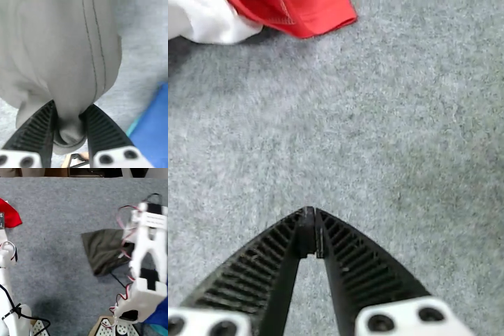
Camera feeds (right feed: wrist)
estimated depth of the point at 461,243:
21.7 cm
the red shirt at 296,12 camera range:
23.1 cm
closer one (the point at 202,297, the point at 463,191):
the point at 202,297
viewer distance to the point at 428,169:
22.4 cm
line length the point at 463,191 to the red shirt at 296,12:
17.3 cm
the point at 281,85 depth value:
24.1 cm
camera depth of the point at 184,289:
23.3 cm
